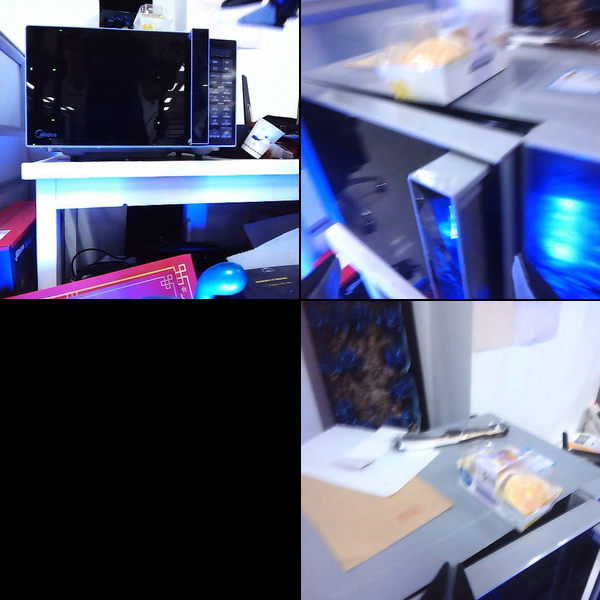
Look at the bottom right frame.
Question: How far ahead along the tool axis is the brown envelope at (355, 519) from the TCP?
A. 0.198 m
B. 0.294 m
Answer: A

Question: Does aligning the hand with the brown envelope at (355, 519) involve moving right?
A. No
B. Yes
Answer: A

